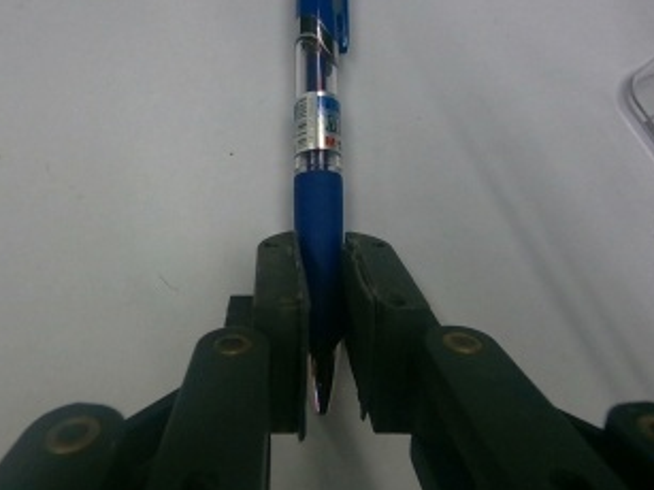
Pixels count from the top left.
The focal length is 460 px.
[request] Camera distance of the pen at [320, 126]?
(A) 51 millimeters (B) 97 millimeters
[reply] B
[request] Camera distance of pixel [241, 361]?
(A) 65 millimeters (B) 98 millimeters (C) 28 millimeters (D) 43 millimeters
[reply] A
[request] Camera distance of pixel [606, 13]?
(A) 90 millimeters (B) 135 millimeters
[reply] B
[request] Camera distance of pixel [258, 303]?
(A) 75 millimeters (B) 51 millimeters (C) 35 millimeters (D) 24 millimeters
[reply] A
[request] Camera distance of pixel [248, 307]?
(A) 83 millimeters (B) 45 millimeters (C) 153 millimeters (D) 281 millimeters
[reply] A
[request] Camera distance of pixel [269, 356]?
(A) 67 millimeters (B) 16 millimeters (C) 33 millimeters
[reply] A
